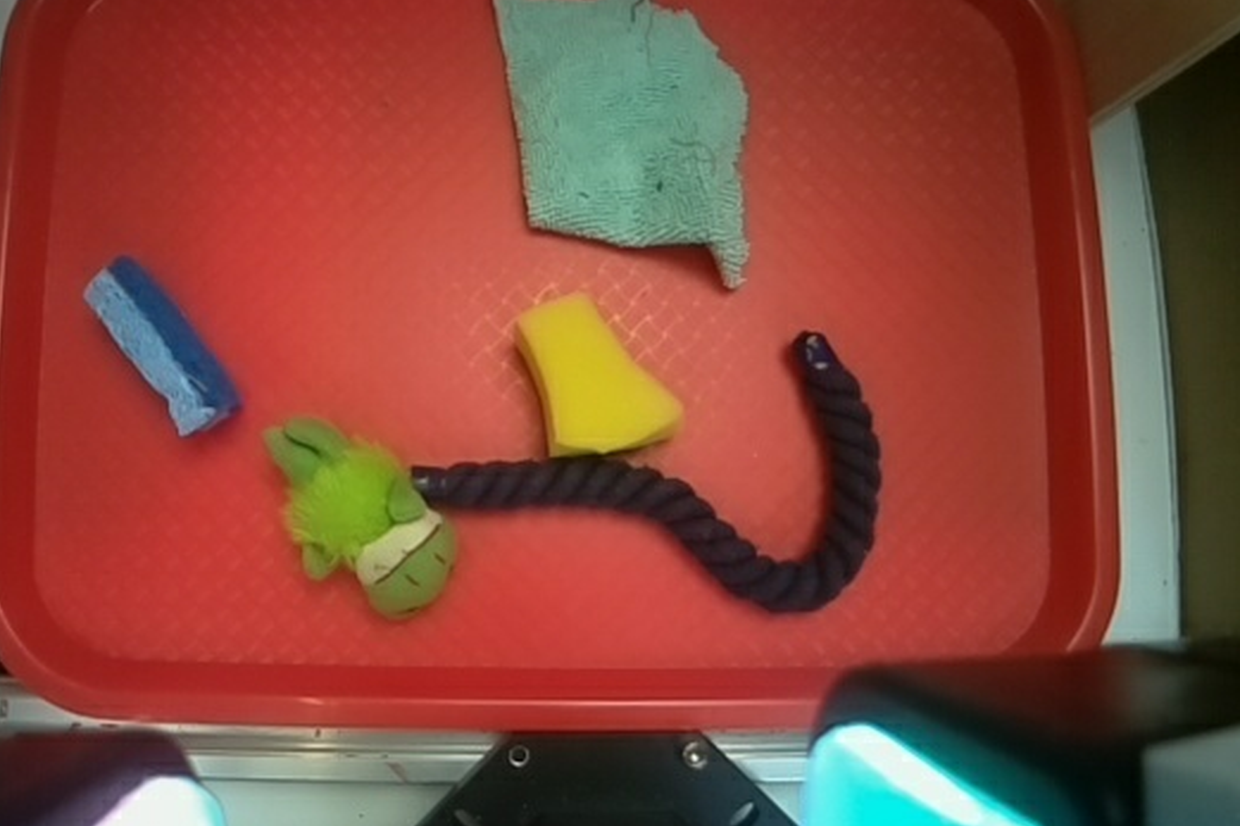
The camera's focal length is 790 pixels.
To grasp the blue sponge, the gripper must open about 2.3 centimeters.
The tray appears at a camera distance of 26.5 centimeters.
The blue sponge appears at a camera distance of 25.0 centimeters.
